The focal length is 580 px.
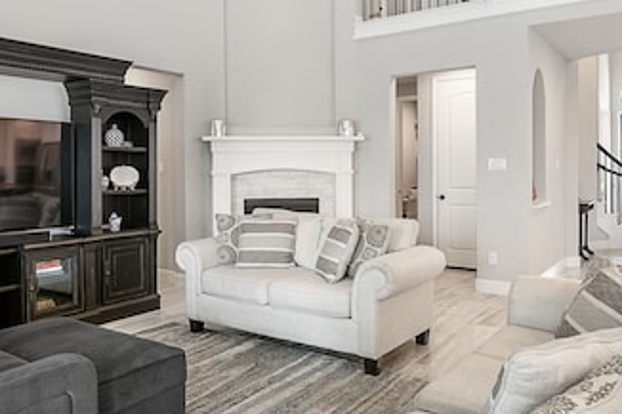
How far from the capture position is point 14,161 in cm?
421

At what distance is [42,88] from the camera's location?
15.1 feet

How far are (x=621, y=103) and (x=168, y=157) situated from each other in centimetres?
901

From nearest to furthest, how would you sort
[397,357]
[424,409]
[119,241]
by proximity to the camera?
[424,409], [397,357], [119,241]

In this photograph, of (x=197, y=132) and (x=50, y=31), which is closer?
(x=50, y=31)

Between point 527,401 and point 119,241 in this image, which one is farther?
point 119,241

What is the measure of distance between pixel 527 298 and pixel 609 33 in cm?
407

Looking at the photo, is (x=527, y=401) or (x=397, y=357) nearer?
(x=527, y=401)

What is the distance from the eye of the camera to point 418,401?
6.72 ft

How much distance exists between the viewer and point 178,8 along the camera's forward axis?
5.82 meters

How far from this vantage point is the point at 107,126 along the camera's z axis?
16.6 feet

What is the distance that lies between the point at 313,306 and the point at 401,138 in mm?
5078

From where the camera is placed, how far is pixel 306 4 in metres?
6.42

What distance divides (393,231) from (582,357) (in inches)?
95.9

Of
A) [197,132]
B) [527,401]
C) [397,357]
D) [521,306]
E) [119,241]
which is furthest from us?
[197,132]

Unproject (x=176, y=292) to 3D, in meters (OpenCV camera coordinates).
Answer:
(-1.34, 0.83, 5.64)

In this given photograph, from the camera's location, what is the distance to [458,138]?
7.03 metres

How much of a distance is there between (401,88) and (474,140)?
1.53 m

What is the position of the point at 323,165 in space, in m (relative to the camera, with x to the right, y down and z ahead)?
(0.12, -0.47, 6.30)

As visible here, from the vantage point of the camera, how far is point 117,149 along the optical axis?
191 inches

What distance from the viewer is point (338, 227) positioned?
3857mm

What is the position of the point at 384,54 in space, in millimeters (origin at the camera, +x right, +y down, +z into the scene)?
(781, -1663, 6225)

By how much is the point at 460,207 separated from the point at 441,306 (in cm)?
216
